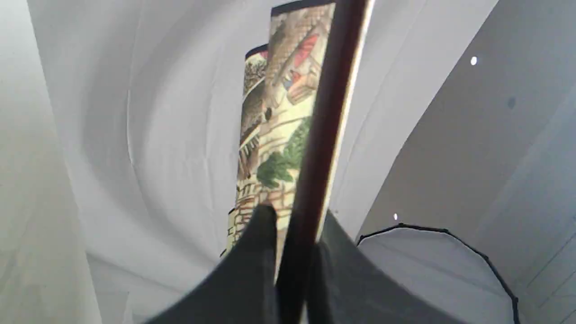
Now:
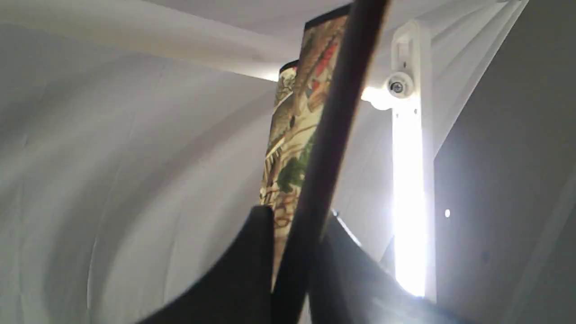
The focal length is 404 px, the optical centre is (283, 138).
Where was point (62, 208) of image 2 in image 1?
[85, 62]
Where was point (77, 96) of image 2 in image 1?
out of view
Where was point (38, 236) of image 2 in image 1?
[65, 95]
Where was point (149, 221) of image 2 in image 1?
[181, 75]
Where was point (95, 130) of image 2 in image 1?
out of view
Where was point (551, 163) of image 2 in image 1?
out of view
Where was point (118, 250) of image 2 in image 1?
[152, 106]
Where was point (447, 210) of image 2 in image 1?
[476, 58]
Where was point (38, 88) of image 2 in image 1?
out of view
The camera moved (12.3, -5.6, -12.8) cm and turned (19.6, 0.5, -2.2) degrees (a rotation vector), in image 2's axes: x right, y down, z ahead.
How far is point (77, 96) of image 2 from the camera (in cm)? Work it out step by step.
In image 1: out of view, so can't triangulate
Depth ≈ 117.9 cm
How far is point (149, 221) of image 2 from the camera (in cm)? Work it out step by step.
In image 1: (181, 75)
Lens distortion: small
With the camera's turn undone = (181, 75) rotated by (-19.6, -0.5, 2.2) degrees = (177, 211)
Disparity in x = 177 − 149 = 28 px
Pixels from centre = 177 − 283 = -106 px
Depth = (focal length × move right − pixels from centre × move ahead) ÷ disparity = (404 × 12.3 − (-106) × (-12.8)) ÷ 28 = (4969.2 − 1356.8) ÷ 28 = 3612.4 ÷ 28 = 129.0 cm
